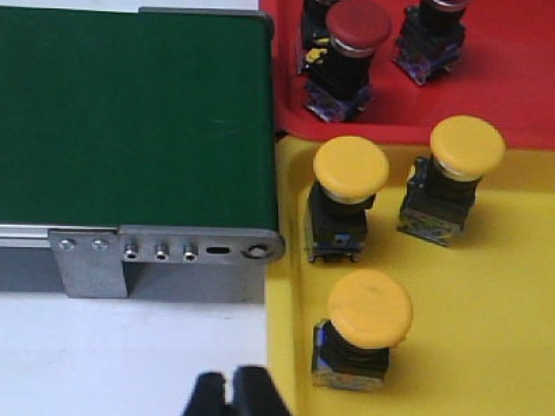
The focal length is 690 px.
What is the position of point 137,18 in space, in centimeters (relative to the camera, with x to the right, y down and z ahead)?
(-8.1, -10.9, 40.0)

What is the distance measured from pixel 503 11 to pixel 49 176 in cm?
37.2

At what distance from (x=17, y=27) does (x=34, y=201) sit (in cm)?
12.0

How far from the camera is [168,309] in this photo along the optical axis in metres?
0.378

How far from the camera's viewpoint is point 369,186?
34.1 cm

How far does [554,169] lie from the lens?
0.435 m

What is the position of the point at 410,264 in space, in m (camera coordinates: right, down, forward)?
(0.077, 0.033, 0.406)

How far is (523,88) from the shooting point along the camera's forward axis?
49.5cm

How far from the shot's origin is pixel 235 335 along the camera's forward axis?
37.4cm

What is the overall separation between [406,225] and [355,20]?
0.400 ft

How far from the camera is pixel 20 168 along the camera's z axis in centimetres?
33.3

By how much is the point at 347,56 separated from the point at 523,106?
0.148 metres

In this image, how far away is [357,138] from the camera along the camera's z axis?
0.356m

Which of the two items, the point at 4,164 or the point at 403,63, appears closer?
the point at 4,164

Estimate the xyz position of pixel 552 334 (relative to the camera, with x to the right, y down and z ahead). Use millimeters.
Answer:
(151, 70, 390)

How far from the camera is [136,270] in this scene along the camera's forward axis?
1.273 feet

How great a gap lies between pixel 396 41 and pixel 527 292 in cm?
19.1

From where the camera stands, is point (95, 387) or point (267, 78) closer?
point (95, 387)

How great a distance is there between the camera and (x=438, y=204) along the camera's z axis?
0.390m

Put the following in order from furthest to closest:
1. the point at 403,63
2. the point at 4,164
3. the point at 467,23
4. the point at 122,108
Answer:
the point at 467,23
the point at 403,63
the point at 122,108
the point at 4,164

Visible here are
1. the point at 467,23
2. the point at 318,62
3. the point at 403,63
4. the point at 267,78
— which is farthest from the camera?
the point at 467,23

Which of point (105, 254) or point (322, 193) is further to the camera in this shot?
point (322, 193)

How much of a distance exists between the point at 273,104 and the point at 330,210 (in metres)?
0.068
